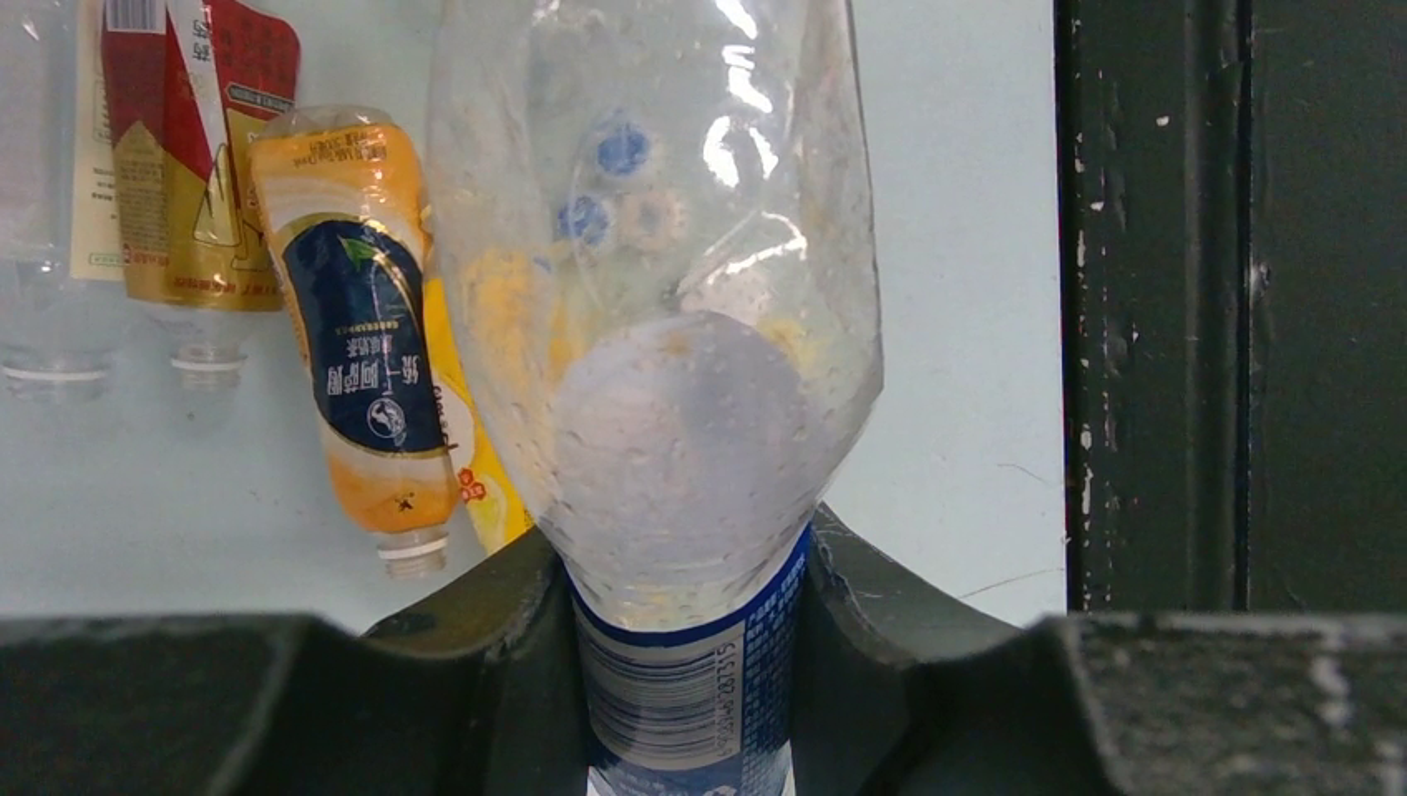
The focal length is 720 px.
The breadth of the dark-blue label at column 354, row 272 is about 5 centimeters.
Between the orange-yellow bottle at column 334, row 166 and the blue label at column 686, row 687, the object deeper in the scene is the orange-yellow bottle.
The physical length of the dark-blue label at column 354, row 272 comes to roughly 10 centimeters.
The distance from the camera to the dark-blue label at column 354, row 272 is 31 centimeters.
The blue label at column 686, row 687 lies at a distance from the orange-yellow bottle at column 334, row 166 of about 30 centimeters.
